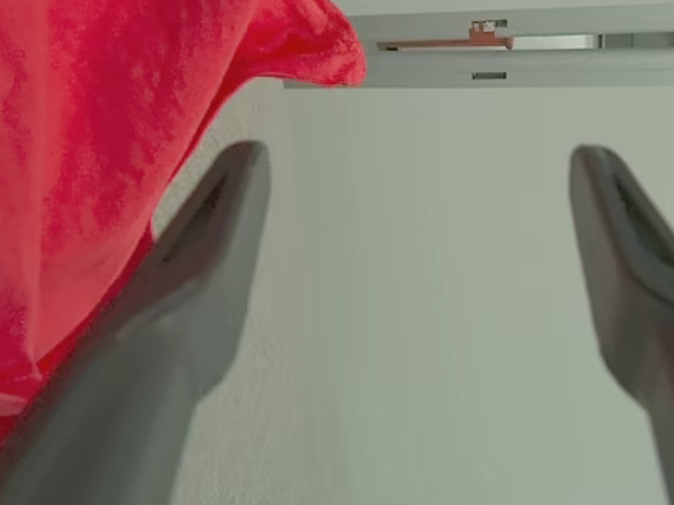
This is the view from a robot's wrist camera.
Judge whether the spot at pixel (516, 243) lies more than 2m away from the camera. no
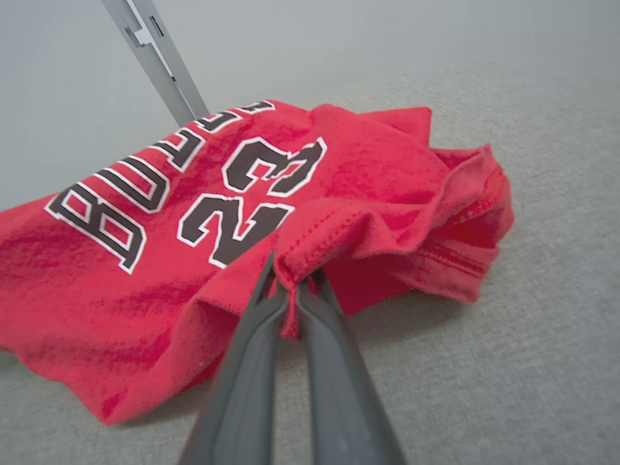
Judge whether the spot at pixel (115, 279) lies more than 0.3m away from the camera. no
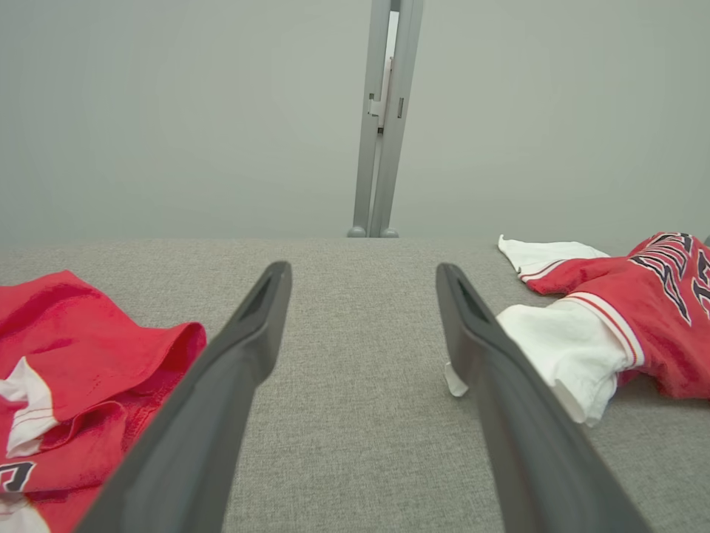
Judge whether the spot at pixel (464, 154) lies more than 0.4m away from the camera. yes
